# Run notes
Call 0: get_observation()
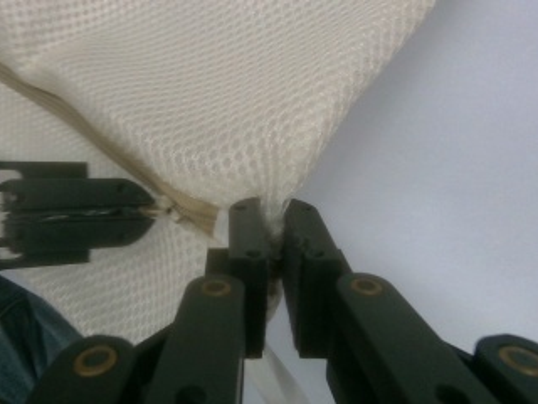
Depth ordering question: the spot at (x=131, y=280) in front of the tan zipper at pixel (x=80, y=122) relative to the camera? Yep.
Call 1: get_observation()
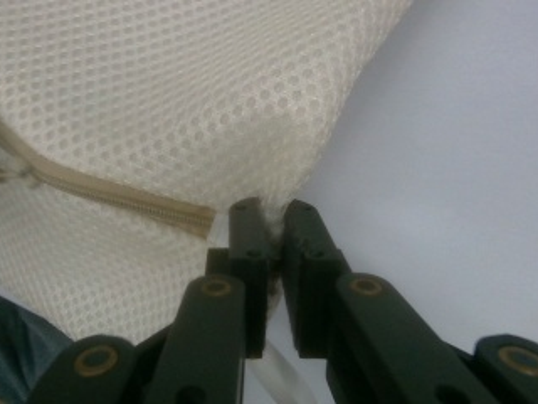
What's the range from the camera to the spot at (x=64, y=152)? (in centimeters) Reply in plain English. In camera coordinates, the spot at (x=64, y=152) has a depth of 10.2 centimeters.
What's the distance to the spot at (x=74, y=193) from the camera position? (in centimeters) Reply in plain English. The estimated depth of the spot at (x=74, y=193) from the camera is 10.5 centimeters.
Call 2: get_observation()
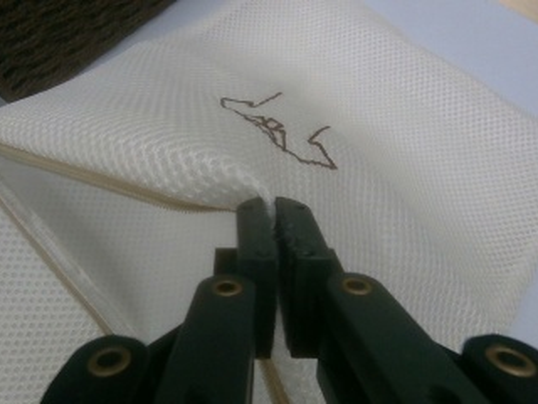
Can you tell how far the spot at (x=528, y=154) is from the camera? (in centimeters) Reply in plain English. The camera is separated from the spot at (x=528, y=154) by 26.9 centimeters.
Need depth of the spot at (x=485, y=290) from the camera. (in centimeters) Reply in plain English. The scene depth at the spot at (x=485, y=290) is 22.8 centimeters.
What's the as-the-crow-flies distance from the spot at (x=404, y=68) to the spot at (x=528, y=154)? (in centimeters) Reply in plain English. distance from the spot at (x=404, y=68) to the spot at (x=528, y=154) is roughly 10.4 centimeters
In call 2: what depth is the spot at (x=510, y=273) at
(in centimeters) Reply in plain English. The depth of the spot at (x=510, y=273) is 23.7 centimeters.
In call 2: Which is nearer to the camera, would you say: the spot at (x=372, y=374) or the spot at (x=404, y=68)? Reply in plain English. Of the spot at (x=372, y=374) and the spot at (x=404, y=68), the shallower in depth is the spot at (x=372, y=374).
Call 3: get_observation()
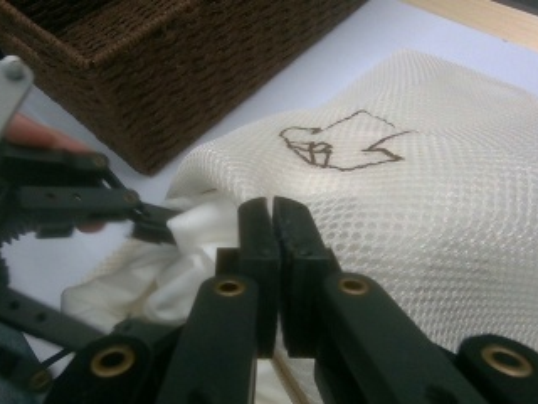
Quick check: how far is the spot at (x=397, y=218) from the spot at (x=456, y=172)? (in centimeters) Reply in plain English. The straight-line distance between the spot at (x=397, y=218) and the spot at (x=456, y=172) is 3.9 centimeters.
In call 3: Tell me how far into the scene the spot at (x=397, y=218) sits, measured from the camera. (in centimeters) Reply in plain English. The spot at (x=397, y=218) lies at roughly 15.4 centimeters from the camera.
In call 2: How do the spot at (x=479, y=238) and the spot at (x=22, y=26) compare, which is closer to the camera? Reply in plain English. Looking at the spot at (x=479, y=238) and the spot at (x=22, y=26), what sits nearer the lens is the spot at (x=22, y=26).
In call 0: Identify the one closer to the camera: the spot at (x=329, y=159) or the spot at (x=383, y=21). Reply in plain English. The spot at (x=329, y=159) and the spot at (x=383, y=21) differ in depth, and the closer of them is the spot at (x=383, y=21).
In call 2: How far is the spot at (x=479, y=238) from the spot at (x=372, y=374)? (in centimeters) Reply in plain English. Measured in 3D, the distance from the spot at (x=479, y=238) to the spot at (x=372, y=374) is 22.4 centimeters.
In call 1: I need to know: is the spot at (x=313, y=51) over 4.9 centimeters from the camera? Yep.
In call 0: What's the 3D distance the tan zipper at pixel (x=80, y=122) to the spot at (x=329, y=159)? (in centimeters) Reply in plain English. The real-world distance between the tan zipper at pixel (x=80, y=122) and the spot at (x=329, y=159) is approximately 11.5 centimeters.
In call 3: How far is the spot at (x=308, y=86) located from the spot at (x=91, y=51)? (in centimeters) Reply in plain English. distance from the spot at (x=308, y=86) to the spot at (x=91, y=51) is roughly 24.9 centimeters
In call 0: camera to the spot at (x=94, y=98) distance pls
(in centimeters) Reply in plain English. In camera coordinates, the spot at (x=94, y=98) has a depth of 14.4 centimeters.
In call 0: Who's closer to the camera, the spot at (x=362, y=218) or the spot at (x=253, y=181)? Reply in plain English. In the comparison between the spot at (x=362, y=218) and the spot at (x=253, y=181), the closer to the camera is the spot at (x=253, y=181).
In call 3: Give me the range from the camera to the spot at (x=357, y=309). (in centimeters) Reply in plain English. The camera is separated from the spot at (x=357, y=309) by 6.5 centimeters.
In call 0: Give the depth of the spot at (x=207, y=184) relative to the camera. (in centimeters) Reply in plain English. In camera coordinates, the spot at (x=207, y=184) has a depth of 10.7 centimeters.
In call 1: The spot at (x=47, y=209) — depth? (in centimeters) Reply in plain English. The z-distance from the camera to the spot at (x=47, y=209) is 11.2 centimeters.
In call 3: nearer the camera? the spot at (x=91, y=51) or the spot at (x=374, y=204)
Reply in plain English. Measured from the camera, the closer of the spot at (x=91, y=51) and the spot at (x=374, y=204) is the spot at (x=374, y=204).
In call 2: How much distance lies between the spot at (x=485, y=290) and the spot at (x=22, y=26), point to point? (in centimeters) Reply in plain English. The real-world distance between the spot at (x=485, y=290) and the spot at (x=22, y=26) is approximately 31.8 centimeters.
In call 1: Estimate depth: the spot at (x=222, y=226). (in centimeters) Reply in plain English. The spot at (x=222, y=226) sits 10.5 centimeters from the camera.
